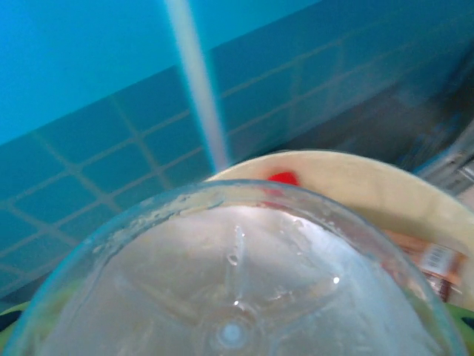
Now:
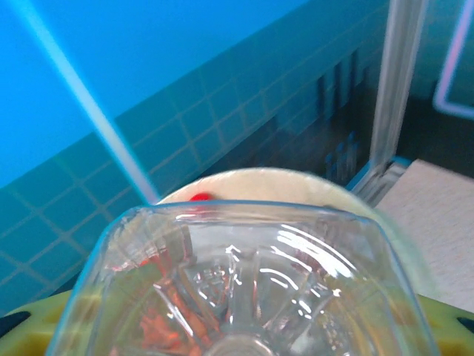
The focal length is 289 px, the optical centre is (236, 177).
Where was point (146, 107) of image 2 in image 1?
[259, 39]
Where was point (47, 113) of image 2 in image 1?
[110, 22]
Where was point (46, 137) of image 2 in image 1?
[101, 65]
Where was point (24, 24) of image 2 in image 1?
out of view
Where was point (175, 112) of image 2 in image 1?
[293, 54]
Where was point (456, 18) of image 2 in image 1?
out of view
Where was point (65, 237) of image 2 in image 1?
[105, 200]
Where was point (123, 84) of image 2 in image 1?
out of view
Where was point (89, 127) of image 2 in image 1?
[169, 57]
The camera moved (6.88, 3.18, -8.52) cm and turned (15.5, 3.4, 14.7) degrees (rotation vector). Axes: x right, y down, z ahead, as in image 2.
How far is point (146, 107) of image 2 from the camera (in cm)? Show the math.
Match in image 1: (259, 39)
Lens distortion: small
Corrected for the turn = (259, 39) rotated by (-15.5, -3.4, -14.7) degrees = (217, 126)
Shift in x = 217 - 146 = 71 px
Pixels from centre = 217 - 236 = -19 px
Depth = (focal length · move right - pixels from centre · move ahead) / shift = (289 · 6.88 - (-19) · (-8.52)) / 71 = (1988.32 - 161.88) / 71 = 1826.44 / 71 = 25.7 cm
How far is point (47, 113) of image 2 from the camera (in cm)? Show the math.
Match in image 1: (110, 22)
Lens distortion: small
Corrected for the turn = (110, 22) rotated by (-15.5, -3.4, -14.7) degrees = (77, 144)
Shift in y = 144 - 113 = 31 px
Pixels from centre = 144 - 177 = -33 px
Depth = (focal length · move down - pixels from centre · move ahead) / shift = (289 · 3.18 - (-33) · (-8.52)) / 31 = (919.02 - 281.16) / 31 = 637.86 / 31 = 20.6 cm
